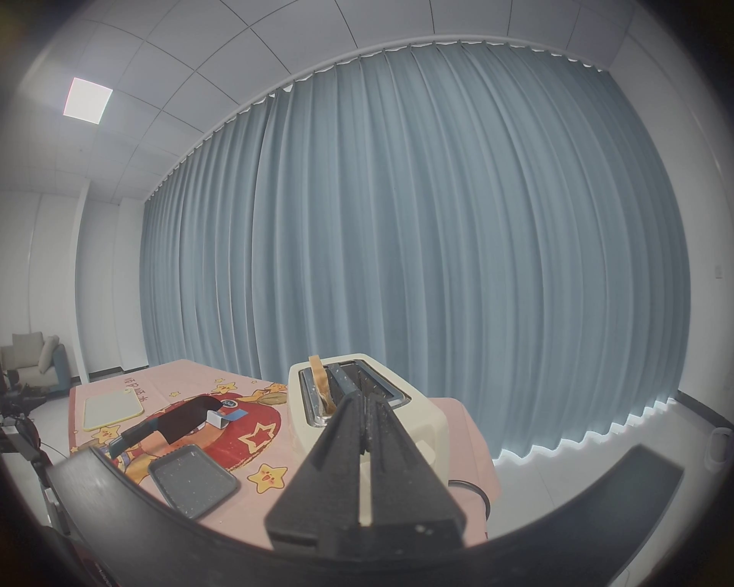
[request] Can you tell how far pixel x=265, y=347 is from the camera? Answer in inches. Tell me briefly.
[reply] 45.4 inches or so.
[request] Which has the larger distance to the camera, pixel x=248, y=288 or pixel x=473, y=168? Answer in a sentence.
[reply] Pixel x=248, y=288 is the farther one.
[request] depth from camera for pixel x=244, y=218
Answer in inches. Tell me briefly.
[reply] Close to 47.6 inches.
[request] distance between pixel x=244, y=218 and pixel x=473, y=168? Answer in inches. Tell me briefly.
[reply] Straight line: 56.8 inches.
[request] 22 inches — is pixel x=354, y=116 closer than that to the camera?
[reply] No.
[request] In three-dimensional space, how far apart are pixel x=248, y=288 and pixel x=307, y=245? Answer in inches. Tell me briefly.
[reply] 20.5 inches or so.
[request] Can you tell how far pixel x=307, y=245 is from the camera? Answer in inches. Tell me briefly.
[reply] Looks like 41.4 inches.
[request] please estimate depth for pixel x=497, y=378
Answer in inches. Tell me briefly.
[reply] 32.6 inches.
